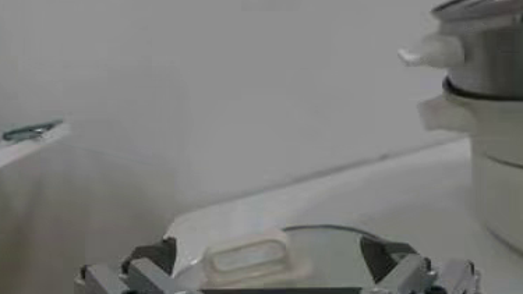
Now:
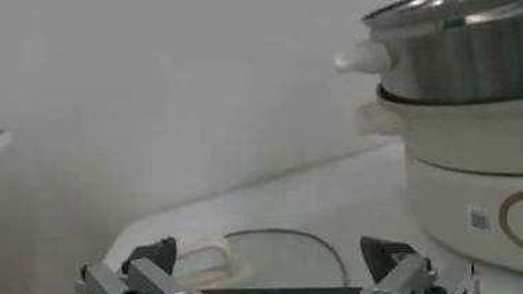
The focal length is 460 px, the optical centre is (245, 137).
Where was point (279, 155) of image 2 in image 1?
[331, 151]
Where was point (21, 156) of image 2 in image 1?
[78, 146]
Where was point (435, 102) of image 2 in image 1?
[511, 97]
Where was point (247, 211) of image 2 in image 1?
[299, 206]
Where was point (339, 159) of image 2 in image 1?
[393, 157]
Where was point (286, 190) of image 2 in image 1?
[339, 186]
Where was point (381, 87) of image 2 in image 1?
[448, 81]
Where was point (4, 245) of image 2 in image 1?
[60, 232]
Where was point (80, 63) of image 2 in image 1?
[136, 56]
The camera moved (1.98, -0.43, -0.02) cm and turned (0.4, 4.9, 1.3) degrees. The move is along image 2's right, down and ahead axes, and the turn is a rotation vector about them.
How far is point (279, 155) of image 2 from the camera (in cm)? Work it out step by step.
Same point in image 1: (331, 151)
Lens distortion: small
With the camera's turn undone = (331, 151) rotated by (-0.4, -4.9, -1.3) degrees = (291, 153)
Shift in x = 291 − 279 = 12 px
Pixels from centre = 291 − 245 = 46 px
Depth = (focal length × move right − pixels from centre × move ahead) ÷ shift = (460 × 1.98 − 46 × (-0.02)) ÷ 12 = (910.8 − (-0.92)) ÷ 12 = 911.72 ÷ 12 = 76.0 cm
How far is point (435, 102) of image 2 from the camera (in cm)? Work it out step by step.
Same point in image 1: (511, 97)
Lens distortion: small
With the camera's turn undone = (511, 97) rotated by (-0.4, -4.9, -1.3) degrees = (460, 97)
Shift in x = 460 − 435 = 25 px
Pixels from centre = 460 − 245 = 215 px
Depth = (focal length × move right − pixels from centre × move ahead) ÷ shift = (460 × 1.98 − 215 × (-0.02)) ÷ 25 = (910.8 − (-4.3)) ÷ 25 = 915.1 ÷ 25 = 36.6 cm
